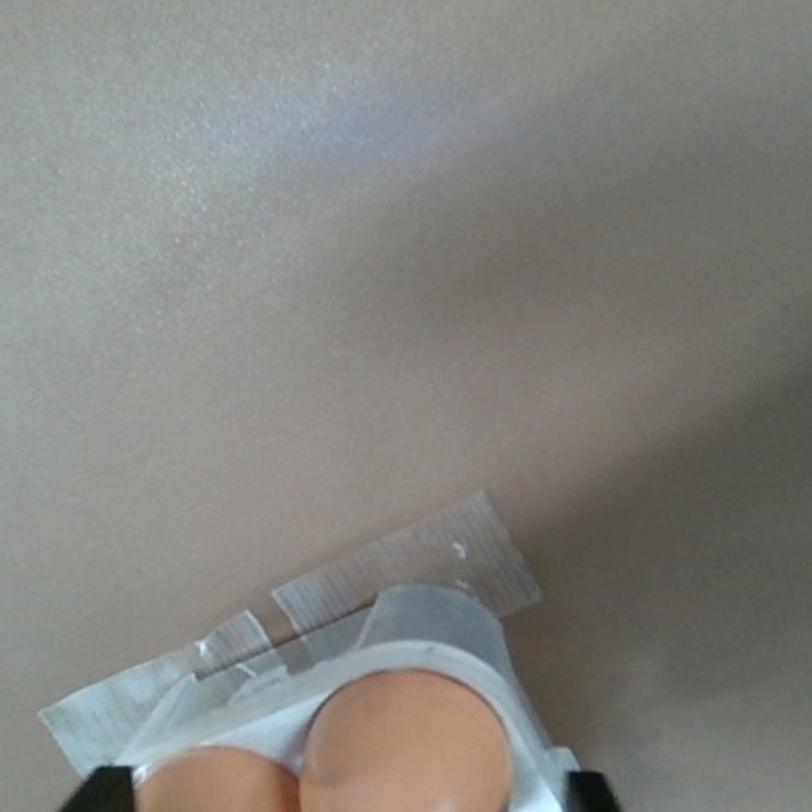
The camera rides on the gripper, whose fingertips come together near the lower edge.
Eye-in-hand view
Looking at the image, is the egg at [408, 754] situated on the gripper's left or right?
right
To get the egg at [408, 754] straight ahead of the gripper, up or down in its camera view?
up
